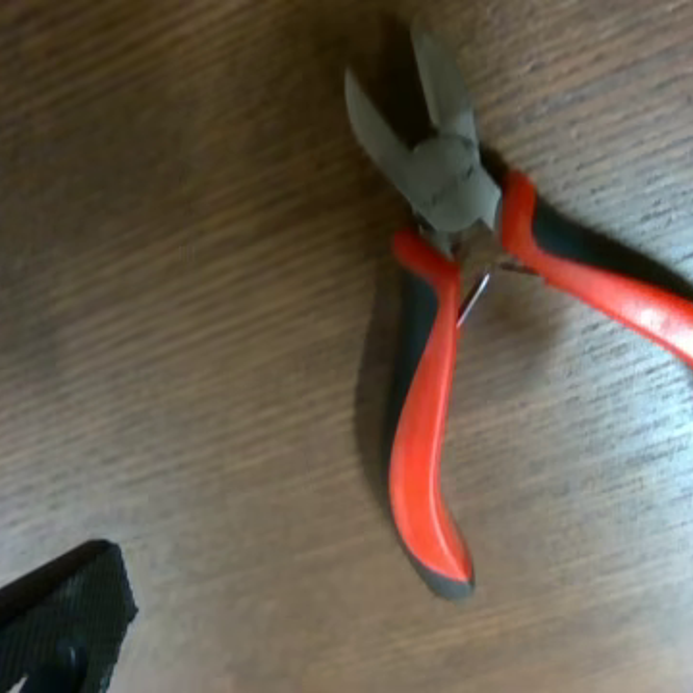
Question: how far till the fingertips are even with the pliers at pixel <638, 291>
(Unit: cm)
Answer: 2.9 cm

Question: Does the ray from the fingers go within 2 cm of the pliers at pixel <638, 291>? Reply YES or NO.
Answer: NO

